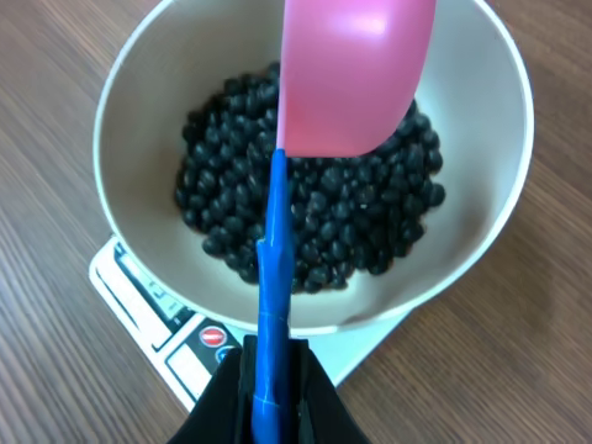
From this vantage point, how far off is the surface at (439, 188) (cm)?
The surface at (439, 188) sits about 19.1 centimeters away.
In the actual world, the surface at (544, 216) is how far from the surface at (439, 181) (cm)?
I'd say 8.2 centimeters.
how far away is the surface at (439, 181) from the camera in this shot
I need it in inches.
Roughly 7.7 inches.
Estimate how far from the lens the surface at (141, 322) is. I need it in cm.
Its depth is about 22.6 centimeters.
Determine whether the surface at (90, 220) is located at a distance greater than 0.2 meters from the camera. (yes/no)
yes
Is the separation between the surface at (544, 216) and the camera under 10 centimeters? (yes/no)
no
